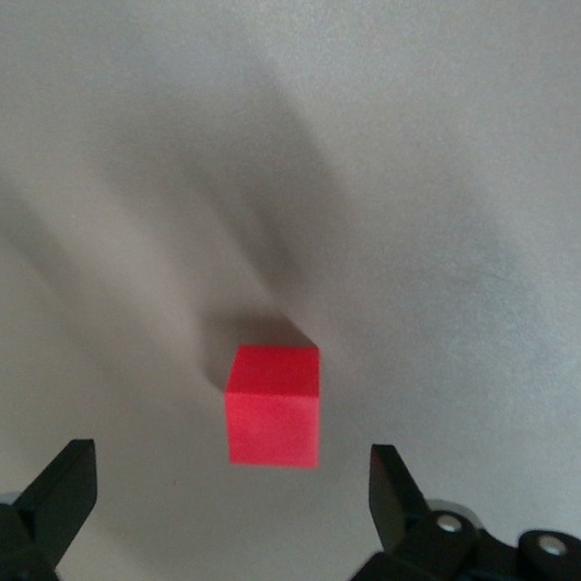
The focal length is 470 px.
Does a 2 cm opening suffice to grasp the red cube at 271,396 across its width? -> No.
The red cube at 271,396 — depth? -> 15.6 cm.
What would the red cube at 271,396 measure tip to tip? -> 4.4 cm.
